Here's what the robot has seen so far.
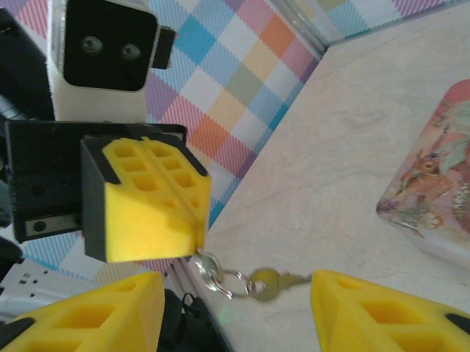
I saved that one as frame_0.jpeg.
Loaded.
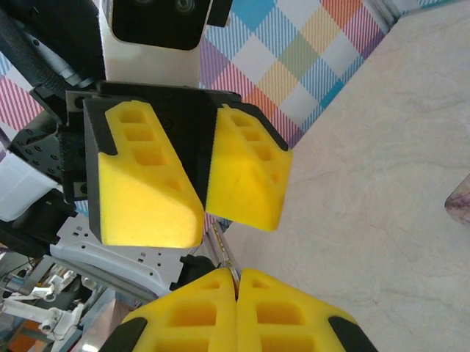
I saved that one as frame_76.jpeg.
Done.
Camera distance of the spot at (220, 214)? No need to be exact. 0.15 m
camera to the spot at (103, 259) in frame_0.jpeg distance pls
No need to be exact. 0.12 m
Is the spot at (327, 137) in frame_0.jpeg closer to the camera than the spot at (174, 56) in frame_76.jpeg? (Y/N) N
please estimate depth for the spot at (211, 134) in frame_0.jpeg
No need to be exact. 0.80 m
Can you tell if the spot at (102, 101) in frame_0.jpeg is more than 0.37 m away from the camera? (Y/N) N
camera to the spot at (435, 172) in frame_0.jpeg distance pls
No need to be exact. 0.28 m
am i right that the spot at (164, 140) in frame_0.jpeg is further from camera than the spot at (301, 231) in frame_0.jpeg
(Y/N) N
